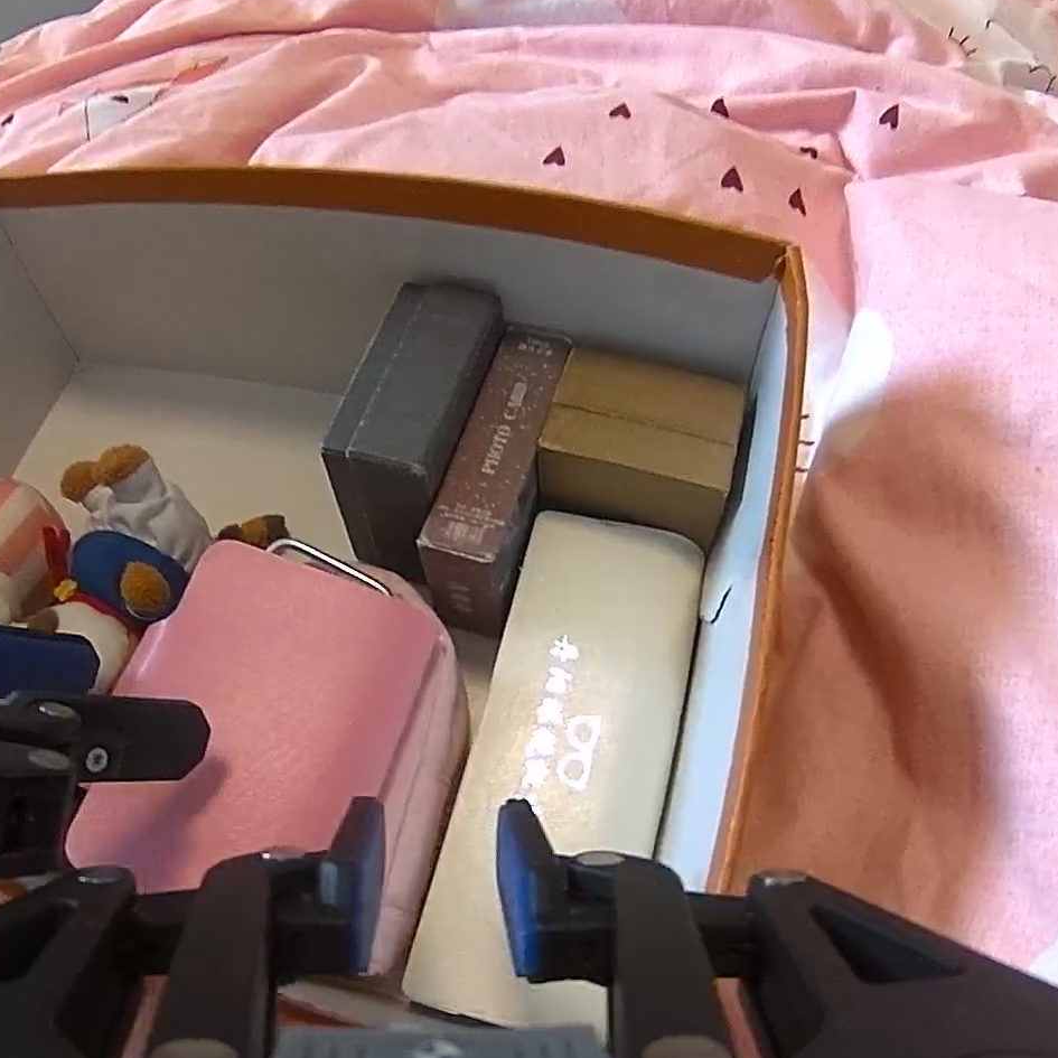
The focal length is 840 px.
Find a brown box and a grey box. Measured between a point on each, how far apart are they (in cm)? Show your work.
Brown box: pixel (639, 442), depth: about 24.3 cm
Grey box: pixel (391, 438), depth: about 23.2 cm
Difference across the image: about 7.3 cm
Depth difference = 24.3 - 23.2 = 1.1 cm
Total distance = sqrt(difference across the image^2 + depth difference^2) = sqrt(7.3^2 + 1.1^2) = 7.4 cm
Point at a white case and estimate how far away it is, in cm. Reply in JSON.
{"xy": [597, 645], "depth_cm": 25.1}
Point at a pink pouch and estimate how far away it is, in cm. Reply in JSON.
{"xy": [329, 691], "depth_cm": 22.3}
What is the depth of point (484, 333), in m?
0.248
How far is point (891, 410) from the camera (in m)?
0.228
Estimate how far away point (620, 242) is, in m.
0.223
